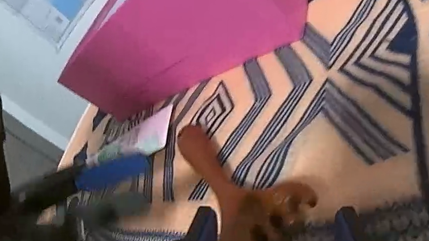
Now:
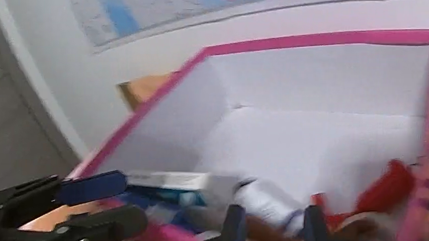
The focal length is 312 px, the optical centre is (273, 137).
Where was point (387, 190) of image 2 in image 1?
out of view
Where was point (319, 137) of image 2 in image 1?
out of view
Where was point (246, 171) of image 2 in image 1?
hidden
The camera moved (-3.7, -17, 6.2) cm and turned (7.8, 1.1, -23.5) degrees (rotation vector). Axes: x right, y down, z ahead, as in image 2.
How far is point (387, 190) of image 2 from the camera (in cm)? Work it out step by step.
Same point in image 1: out of view, so can't triangulate
Depth ≈ 23.8 cm
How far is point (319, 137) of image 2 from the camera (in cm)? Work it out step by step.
Same point in image 1: out of view, so can't triangulate
Depth ≈ 34.9 cm
